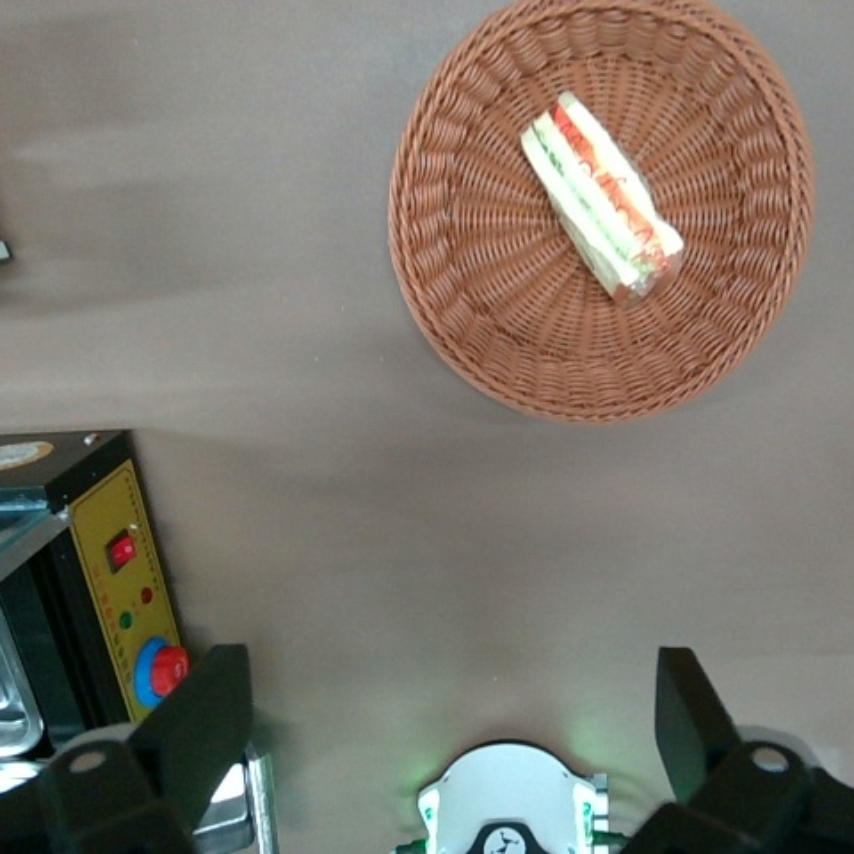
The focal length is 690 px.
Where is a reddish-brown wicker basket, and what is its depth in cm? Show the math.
Pixel: (692, 98)
Opposite edges: (390, 210), (812, 210)
Apparent span = 812 - 390 = 422 px
True span ≈ 29.1 cm
Distance = focal length · true span / apparent span = 690 · 29.1 / 422 = 47.6 cm
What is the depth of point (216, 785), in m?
0.130
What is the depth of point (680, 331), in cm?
54.4
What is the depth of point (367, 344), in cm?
56.6
